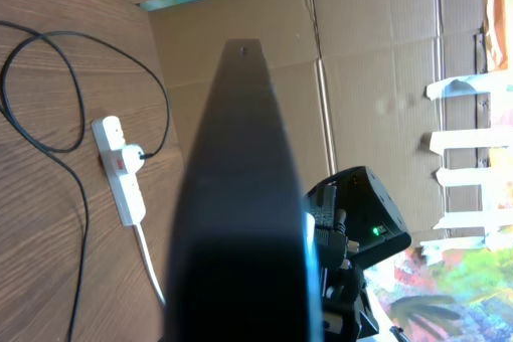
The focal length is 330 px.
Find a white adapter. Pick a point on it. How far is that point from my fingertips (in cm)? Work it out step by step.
Where the fingertips would meet: at (241, 277), depth ≈ 9.5 cm
White adapter: at (120, 154), depth ≈ 56.6 cm
Forward = object depth − fingertip depth = 56.6 − 9.5 = 47.1 cm
Right of the fingertips ≈ -21.6 cm
Down from the fingertips ≈ -4.6 cm
Distance = √(forward² + right² + down²) = √(47.1² + (-21.6)² + (-4.6)²) = 52.0 cm
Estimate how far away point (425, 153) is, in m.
0.921
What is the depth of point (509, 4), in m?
0.789
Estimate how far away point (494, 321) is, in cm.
104.7
